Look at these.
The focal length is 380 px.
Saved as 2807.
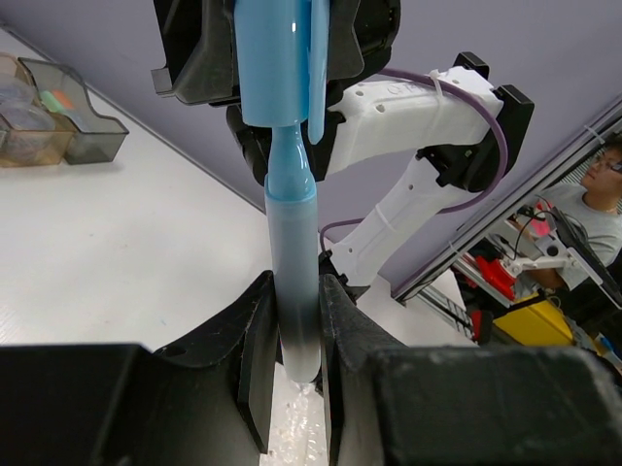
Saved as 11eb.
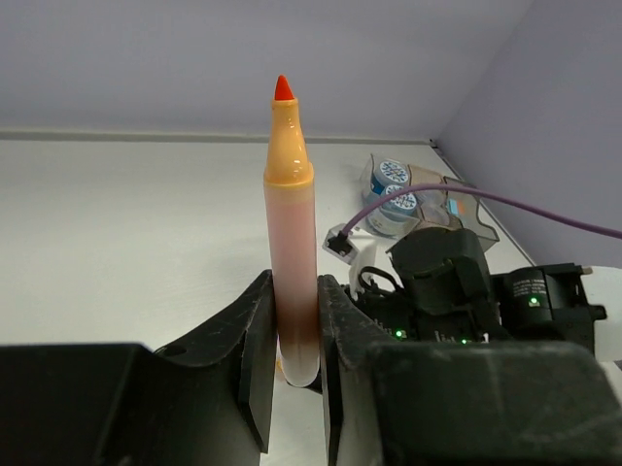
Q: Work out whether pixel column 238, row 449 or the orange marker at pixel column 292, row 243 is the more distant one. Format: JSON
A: {"answer": "orange marker at pixel column 292, row 243"}
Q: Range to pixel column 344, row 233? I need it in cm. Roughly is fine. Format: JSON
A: {"answer_cm": 38}
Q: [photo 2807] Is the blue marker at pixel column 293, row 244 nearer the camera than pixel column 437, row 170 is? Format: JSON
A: {"answer": true}
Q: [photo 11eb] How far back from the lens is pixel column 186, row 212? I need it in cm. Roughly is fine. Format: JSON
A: {"answer_cm": 56}
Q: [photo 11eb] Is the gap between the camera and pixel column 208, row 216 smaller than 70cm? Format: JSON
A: {"answer": true}
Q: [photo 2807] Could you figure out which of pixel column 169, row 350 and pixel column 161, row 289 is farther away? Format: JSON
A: {"answer": "pixel column 161, row 289"}
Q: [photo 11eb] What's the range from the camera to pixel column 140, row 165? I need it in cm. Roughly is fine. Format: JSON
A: {"answer_cm": 59}
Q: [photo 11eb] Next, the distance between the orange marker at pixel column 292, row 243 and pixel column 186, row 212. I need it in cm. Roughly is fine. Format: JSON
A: {"answer_cm": 49}
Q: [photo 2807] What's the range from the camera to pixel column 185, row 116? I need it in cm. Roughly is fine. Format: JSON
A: {"answer_cm": 77}
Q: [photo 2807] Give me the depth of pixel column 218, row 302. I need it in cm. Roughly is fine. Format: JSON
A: {"answer_cm": 55}
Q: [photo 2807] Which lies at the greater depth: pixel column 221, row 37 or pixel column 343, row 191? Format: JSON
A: {"answer": "pixel column 343, row 191"}
